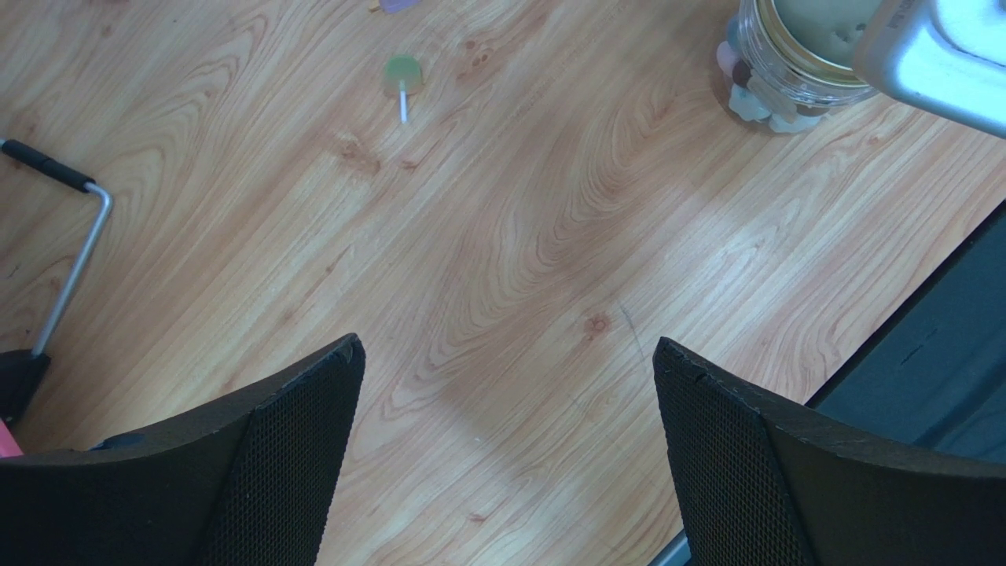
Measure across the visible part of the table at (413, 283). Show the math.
Physical size ~ 49.1 cm
Edges: (82, 283), (919, 283)
Size in the image = 919 - 82 = 837 px
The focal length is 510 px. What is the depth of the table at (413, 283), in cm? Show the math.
Depth = focal length * physical size / size in the image = 510 * 49.1 / 837 = 29.9 cm
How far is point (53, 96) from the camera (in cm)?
30.8
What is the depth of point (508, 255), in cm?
29.5
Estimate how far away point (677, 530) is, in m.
0.290
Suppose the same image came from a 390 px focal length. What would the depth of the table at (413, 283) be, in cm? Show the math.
Depth = focal length * physical size / size in the image = 390 * 49.1 / 837 = 22.9 cm
